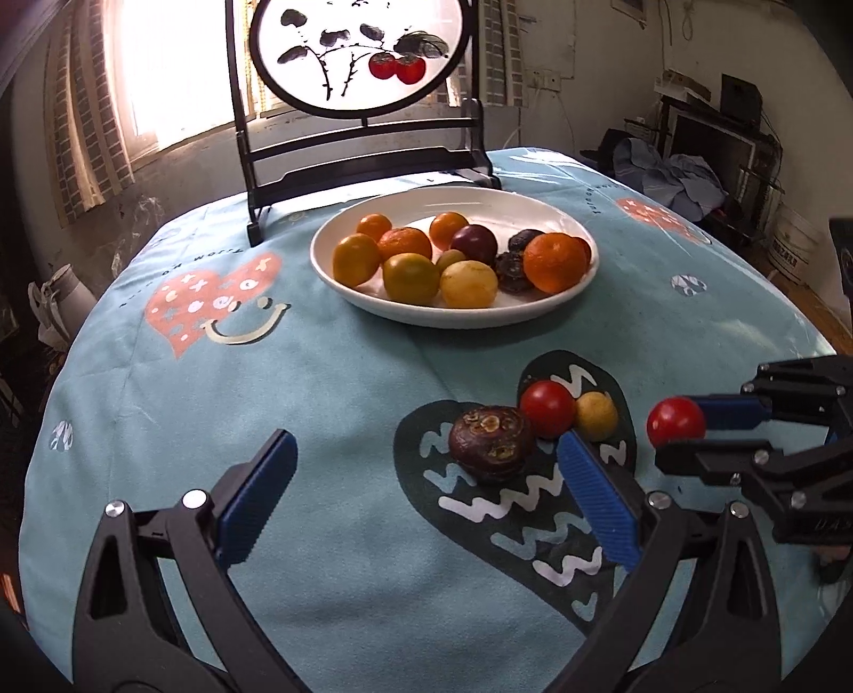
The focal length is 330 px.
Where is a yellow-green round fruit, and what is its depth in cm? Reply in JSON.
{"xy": [469, 282], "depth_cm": 21.0}
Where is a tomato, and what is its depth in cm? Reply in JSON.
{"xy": [549, 405], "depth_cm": 15.5}
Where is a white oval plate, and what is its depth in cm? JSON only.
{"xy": [507, 212], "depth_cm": 35.6}
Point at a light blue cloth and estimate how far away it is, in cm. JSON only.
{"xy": [365, 597], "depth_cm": 10.6}
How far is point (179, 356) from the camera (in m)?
0.205
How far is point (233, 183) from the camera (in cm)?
83.0
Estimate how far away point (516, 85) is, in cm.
78.2
